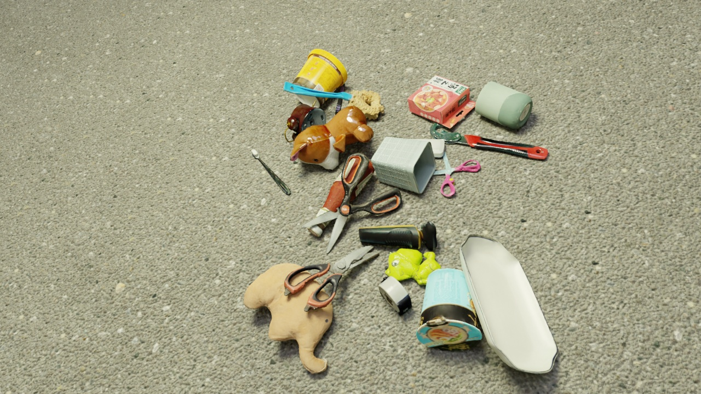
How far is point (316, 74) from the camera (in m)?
1.255
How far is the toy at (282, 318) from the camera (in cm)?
95.2
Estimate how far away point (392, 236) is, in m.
1.001
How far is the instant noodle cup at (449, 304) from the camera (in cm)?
89.5
